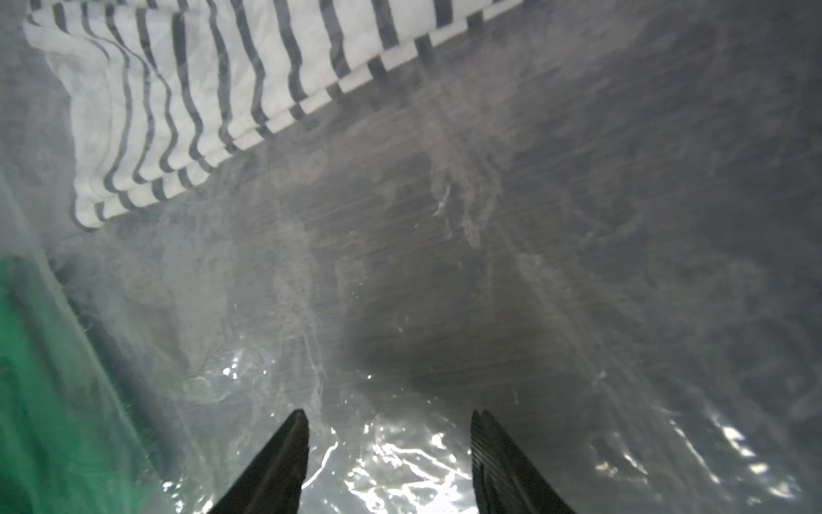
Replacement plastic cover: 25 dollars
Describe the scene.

A camera near a gripper looks at a dark, shiny surface that seems to be covered with wrinkled clear plastic. A piece of white fabric with dark stripes lies at the top left, and something green is partly in view at the left edge. Two dark gripper fingers reach in from the bottom.

Relative to the gripper, is the black-and-white striped garment at (221, 88) on the left? Answer yes or no.

yes

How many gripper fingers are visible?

Two gripper fingers are visible at the bottom edge.

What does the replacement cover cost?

The replacement plastic cover costs 25 dollars.

The black-and-white striped garment at (221, 88) — how far ahead of the fingertips along the approach axis? Tell me briefly.

8.6cm ahead.

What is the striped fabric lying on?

The striped fabric is lying on a dark surface that looks covered in clear plastic.

